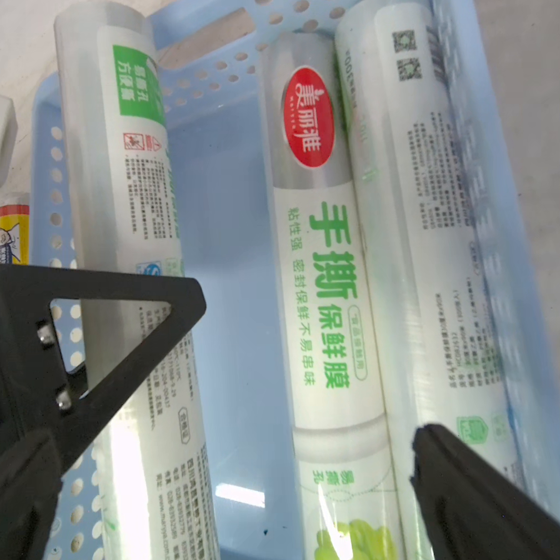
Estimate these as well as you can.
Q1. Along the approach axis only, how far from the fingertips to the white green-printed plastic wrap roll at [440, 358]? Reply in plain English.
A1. For the fingertips to be even with the white green-printed plastic wrap roll at [440, 358], the arm must advance 53 millimetres.

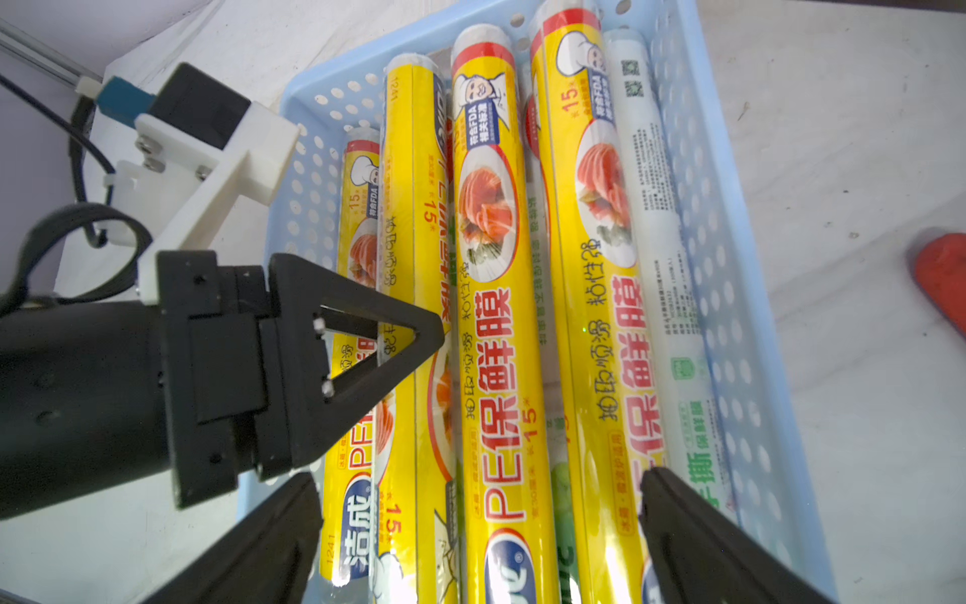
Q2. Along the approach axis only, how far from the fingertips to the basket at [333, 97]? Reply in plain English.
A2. For the fingertips to be even with the basket at [333, 97], the arm must advance 223 millimetres.

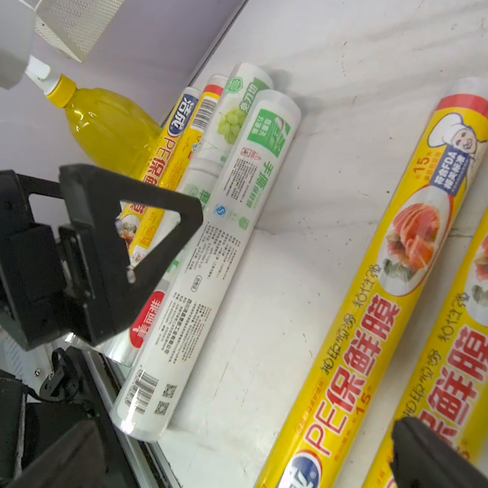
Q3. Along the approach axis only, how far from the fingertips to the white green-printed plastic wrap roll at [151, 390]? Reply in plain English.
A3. For the fingertips to be even with the white green-printed plastic wrap roll at [151, 390], the arm must advance 130 millimetres.

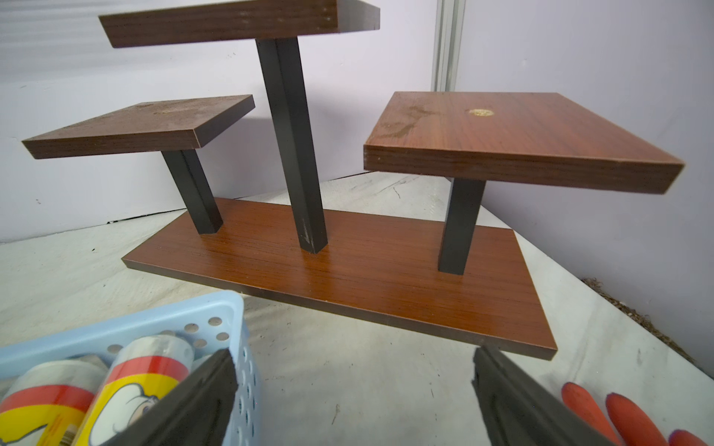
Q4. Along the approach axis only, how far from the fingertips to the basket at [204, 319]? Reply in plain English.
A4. For the fingertips to be even with the basket at [204, 319], the arm must advance 60 millimetres.

